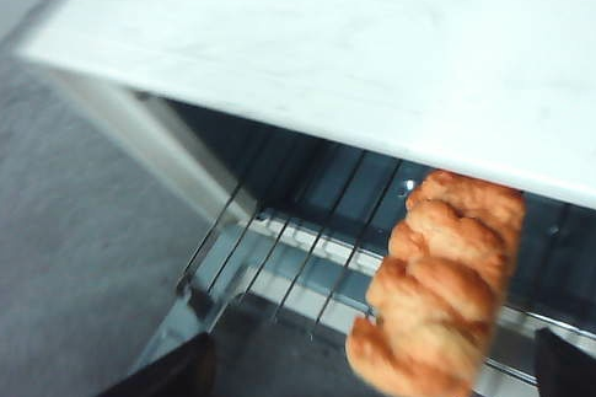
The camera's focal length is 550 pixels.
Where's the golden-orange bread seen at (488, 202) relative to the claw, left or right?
Right
